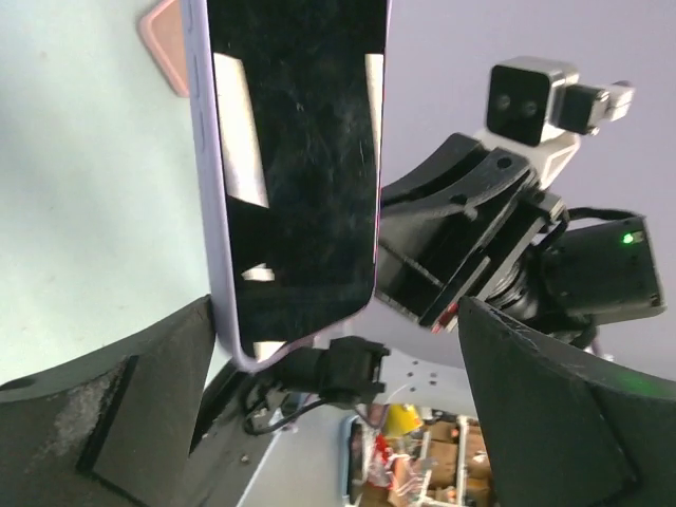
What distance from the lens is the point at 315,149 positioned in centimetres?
14.4

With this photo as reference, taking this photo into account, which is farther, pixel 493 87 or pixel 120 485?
pixel 493 87

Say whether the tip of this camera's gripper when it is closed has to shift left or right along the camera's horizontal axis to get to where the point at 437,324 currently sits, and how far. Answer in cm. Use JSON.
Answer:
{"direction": "right", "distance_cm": 5.2}

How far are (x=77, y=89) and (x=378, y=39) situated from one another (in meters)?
0.256

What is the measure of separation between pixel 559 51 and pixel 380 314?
572mm

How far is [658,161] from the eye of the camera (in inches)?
24.12

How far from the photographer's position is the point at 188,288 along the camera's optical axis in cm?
41.3

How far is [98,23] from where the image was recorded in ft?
1.028

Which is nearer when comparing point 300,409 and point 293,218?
point 293,218

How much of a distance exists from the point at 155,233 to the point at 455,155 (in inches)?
10.76

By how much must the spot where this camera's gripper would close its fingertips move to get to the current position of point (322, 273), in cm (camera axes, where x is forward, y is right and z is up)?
(1.3, -0.6, 1.1)

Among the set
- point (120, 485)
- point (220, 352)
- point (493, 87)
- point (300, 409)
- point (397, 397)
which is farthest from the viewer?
point (300, 409)

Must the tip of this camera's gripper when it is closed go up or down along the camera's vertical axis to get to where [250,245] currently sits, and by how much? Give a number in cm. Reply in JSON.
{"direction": "up", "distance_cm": 2.1}

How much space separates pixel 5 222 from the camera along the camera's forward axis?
253mm

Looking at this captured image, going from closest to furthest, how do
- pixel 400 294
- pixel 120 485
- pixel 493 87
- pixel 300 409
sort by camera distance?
pixel 120 485 → pixel 400 294 → pixel 493 87 → pixel 300 409

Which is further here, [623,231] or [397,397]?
[397,397]

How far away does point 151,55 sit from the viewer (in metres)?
0.364

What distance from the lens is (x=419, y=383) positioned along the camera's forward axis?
20.09 inches

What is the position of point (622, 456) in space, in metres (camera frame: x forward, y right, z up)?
(0.062, 0.043, -0.030)

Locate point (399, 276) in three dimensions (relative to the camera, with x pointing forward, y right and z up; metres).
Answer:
(0.213, 0.030, -0.010)

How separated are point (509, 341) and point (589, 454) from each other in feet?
0.112

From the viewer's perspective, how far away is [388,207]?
0.200 meters

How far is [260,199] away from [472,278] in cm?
12.5

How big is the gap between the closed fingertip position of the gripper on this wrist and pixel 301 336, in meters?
0.026

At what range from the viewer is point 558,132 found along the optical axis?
23.1 centimetres

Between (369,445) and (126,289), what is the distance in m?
0.836

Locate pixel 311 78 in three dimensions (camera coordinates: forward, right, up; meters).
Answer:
(0.135, -0.010, 0.058)
